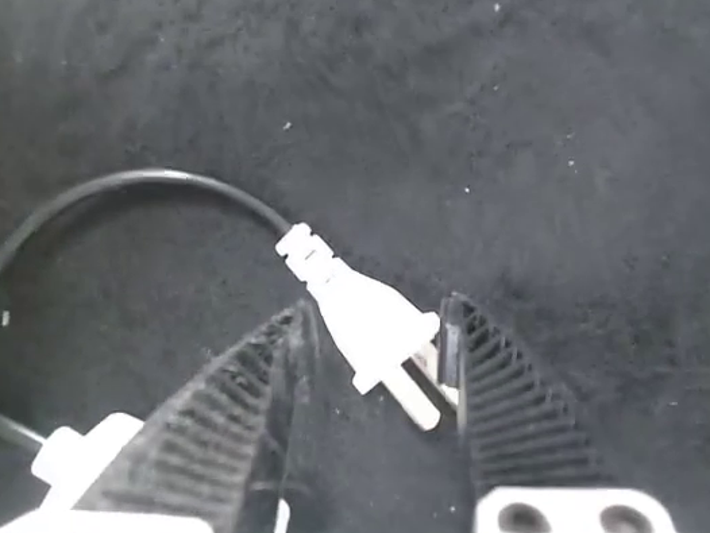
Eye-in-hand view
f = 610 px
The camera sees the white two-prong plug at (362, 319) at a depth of 132mm.
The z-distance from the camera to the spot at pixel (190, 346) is 144mm.
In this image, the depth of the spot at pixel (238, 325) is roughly 143mm.
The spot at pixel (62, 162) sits 139mm from the camera.
